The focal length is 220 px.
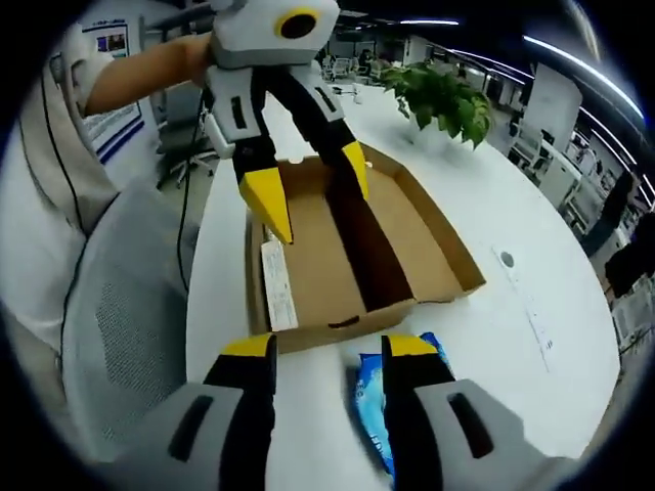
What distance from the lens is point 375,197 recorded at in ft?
1.091

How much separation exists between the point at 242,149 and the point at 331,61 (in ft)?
20.016

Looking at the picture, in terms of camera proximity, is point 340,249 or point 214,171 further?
point 214,171

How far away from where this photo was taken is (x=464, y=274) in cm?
28.8

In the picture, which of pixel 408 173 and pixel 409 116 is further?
pixel 409 116

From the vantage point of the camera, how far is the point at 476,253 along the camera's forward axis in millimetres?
347

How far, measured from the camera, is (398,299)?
22.4 cm

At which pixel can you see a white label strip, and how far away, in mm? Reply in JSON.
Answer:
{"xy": [276, 286], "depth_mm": 230}

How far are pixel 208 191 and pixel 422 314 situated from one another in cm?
197.5

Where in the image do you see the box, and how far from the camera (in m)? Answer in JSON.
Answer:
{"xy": [358, 251], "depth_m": 0.319}

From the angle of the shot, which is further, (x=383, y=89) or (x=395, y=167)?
(x=383, y=89)

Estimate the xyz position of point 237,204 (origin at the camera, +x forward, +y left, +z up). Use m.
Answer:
(0.410, 0.186, 0.078)

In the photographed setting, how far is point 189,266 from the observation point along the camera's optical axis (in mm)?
336

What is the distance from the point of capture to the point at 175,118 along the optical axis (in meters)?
1.462

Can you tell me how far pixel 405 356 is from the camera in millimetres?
79

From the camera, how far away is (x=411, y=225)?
35.2 cm

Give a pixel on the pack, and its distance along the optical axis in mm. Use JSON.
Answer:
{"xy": [373, 402], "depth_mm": 175}

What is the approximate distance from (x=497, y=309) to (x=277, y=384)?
358 millimetres

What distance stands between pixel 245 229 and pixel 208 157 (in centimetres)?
228.3

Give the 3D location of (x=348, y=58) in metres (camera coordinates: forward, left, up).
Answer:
(4.154, -0.527, 4.855)
